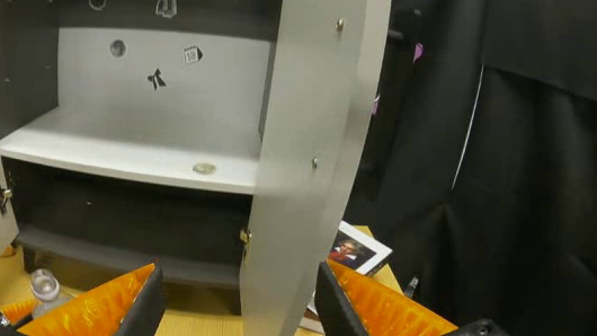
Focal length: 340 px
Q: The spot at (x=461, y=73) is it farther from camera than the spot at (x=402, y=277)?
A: no
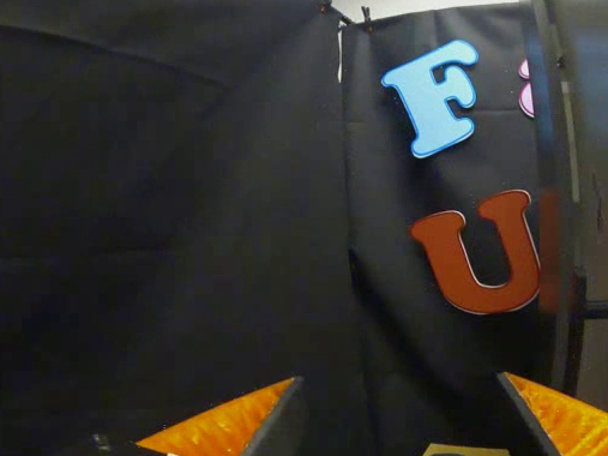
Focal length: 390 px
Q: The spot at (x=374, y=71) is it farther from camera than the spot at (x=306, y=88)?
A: yes
